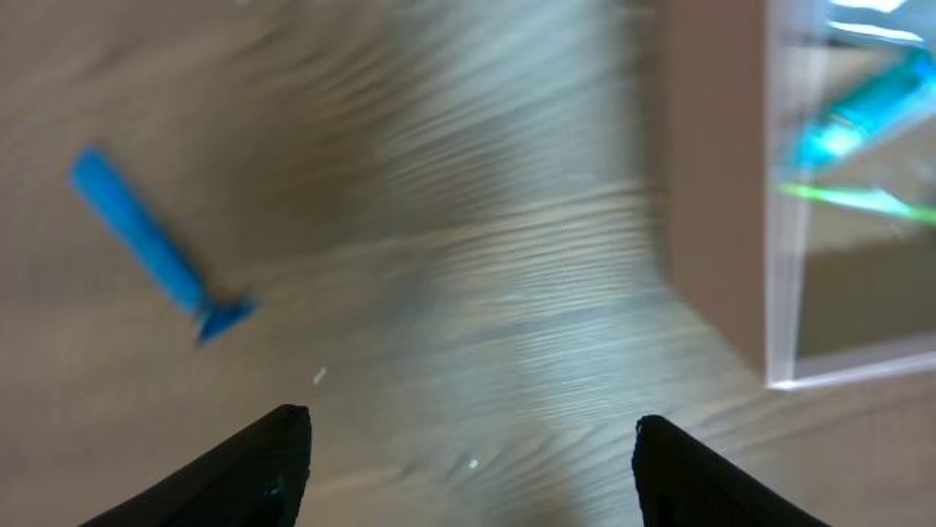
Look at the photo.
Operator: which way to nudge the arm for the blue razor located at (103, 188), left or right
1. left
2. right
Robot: 1
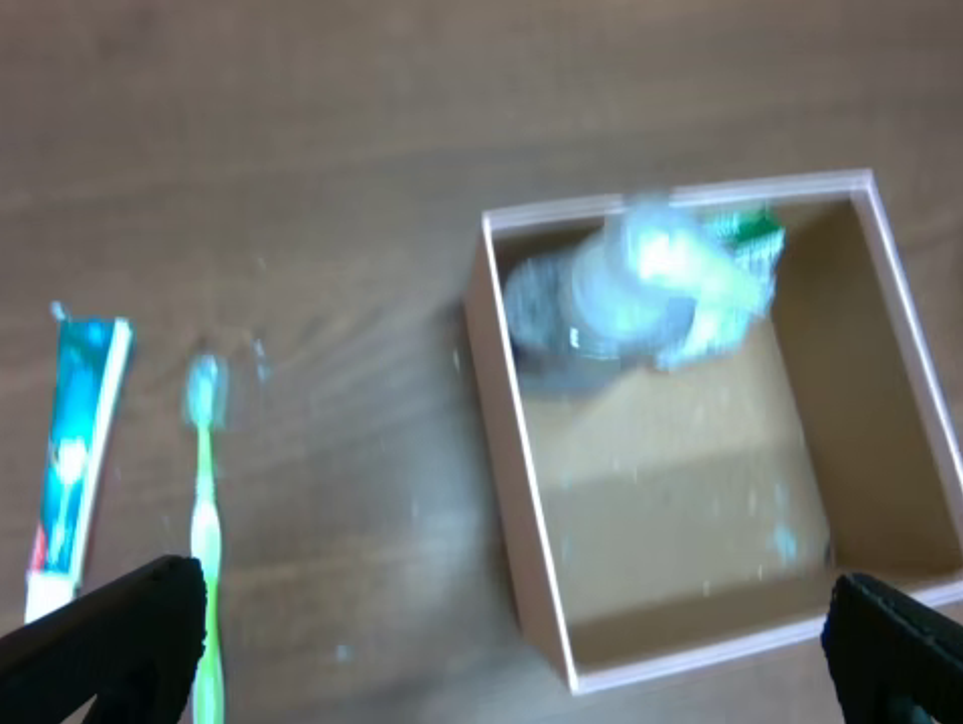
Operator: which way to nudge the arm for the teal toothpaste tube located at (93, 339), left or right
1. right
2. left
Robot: 2
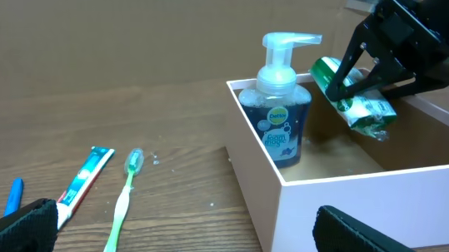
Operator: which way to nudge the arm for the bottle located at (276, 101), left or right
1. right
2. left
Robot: 1
